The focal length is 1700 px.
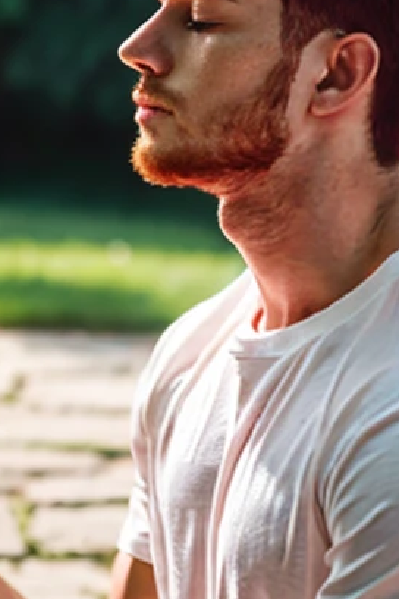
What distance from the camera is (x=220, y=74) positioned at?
1920 millimetres

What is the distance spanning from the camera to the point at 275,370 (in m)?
1.90

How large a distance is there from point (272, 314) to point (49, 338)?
4.92 meters

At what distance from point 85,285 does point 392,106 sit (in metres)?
6.28

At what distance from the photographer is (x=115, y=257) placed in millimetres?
9680

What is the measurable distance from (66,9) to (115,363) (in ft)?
27.4

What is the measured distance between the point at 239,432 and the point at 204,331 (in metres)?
0.32

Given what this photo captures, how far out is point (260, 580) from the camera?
1.79 metres

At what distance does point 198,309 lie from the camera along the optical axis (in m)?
2.24

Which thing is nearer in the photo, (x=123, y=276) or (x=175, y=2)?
(x=175, y=2)

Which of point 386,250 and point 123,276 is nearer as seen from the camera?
point 386,250

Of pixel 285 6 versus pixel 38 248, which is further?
pixel 38 248

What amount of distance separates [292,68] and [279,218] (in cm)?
17

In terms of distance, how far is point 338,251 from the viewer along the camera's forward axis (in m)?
1.93

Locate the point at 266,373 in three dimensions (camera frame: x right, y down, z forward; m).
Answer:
(0.08, 0.08, 1.92)

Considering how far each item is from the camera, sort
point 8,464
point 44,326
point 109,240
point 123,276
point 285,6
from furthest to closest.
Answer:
point 109,240 > point 123,276 > point 44,326 > point 8,464 > point 285,6

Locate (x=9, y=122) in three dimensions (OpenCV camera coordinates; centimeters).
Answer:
(-180, -167, 1608)

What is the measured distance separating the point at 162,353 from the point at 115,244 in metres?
8.63

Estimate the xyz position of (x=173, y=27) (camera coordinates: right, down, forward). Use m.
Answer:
(-0.03, -0.31, 1.95)

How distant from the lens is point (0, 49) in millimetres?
14786

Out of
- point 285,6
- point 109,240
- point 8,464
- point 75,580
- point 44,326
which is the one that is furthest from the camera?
point 109,240

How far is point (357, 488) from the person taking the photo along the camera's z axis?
1.63 m

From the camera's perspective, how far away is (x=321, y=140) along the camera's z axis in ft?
6.28
